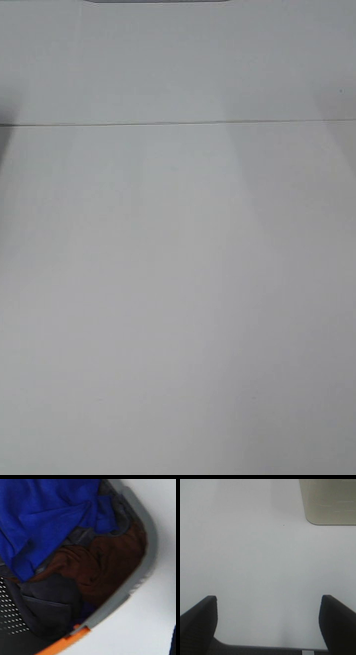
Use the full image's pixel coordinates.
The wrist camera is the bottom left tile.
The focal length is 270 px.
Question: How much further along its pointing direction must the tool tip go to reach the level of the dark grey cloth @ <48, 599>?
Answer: 28.4 centimetres

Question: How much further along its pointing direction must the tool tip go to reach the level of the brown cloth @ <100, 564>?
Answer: 30.4 centimetres

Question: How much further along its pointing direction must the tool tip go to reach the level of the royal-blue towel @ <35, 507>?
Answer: 36.9 centimetres

